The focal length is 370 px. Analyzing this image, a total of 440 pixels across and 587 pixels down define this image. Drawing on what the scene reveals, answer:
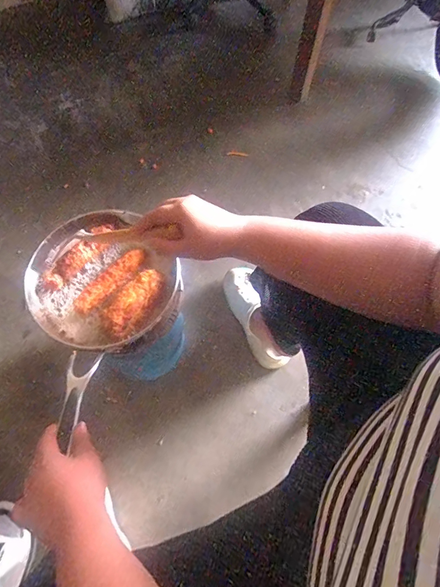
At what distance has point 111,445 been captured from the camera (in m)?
0.86

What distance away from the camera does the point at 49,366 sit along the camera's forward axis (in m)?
0.93

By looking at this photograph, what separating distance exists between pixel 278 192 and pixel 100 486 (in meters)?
0.95

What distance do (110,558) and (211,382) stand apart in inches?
22.28

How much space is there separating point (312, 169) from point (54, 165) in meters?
0.84

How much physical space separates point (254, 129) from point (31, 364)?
1003 millimetres

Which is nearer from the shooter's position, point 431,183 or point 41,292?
point 41,292

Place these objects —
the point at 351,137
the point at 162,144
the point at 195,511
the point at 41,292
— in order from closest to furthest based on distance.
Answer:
the point at 41,292 → the point at 195,511 → the point at 162,144 → the point at 351,137

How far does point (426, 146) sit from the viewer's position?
1208mm

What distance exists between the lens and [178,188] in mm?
1158

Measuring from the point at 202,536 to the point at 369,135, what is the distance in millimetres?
1277

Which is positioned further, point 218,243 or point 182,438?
point 182,438

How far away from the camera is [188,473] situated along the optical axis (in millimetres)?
860

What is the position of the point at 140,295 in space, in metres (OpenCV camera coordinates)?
(-0.126, -0.002, 0.589)

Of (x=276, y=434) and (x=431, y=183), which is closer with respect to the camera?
(x=276, y=434)

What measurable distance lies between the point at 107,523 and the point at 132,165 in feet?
3.32

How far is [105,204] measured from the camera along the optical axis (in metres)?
1.19

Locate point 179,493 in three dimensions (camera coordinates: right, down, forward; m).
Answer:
(-0.086, 0.404, 0.849)

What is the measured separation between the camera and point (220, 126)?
1.12m

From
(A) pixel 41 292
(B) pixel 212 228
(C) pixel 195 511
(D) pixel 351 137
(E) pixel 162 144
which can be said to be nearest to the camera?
(B) pixel 212 228

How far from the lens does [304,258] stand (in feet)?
1.37

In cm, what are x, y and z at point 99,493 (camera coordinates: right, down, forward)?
(-12.2, 19.5, 40.4)

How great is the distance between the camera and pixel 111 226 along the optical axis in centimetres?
63.9
